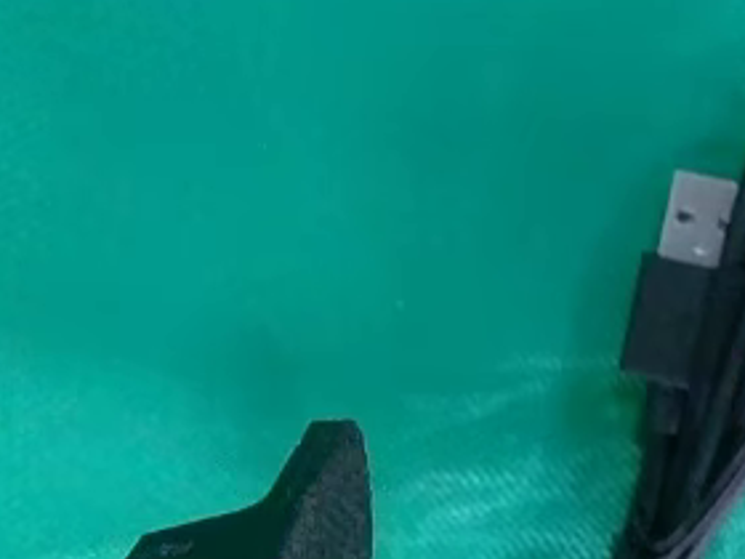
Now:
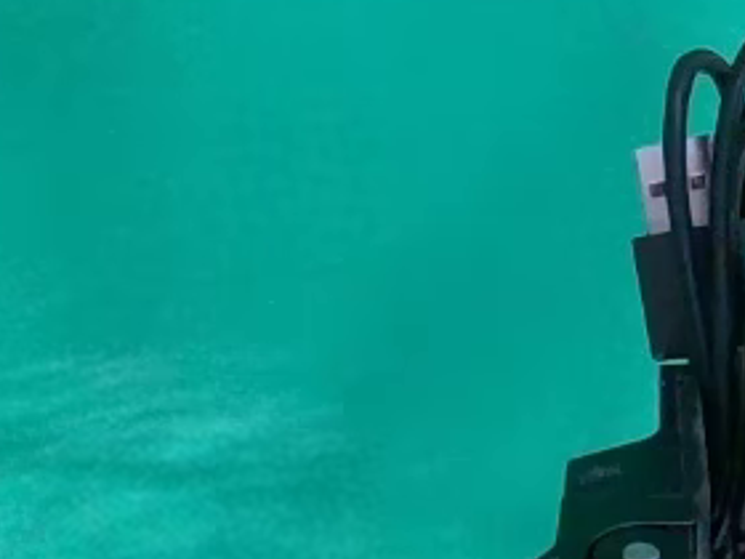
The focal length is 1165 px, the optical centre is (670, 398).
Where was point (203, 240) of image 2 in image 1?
out of view
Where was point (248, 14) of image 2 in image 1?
out of view
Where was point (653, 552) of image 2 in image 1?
on the gripper
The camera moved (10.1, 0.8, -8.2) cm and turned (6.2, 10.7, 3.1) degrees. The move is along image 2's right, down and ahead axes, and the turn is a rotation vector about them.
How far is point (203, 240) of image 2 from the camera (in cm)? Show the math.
Same point in image 1: out of view, so can't triangulate
Depth ≈ 24.5 cm
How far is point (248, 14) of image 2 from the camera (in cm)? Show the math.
Same point in image 1: out of view, so can't triangulate
Depth ≈ 24.4 cm
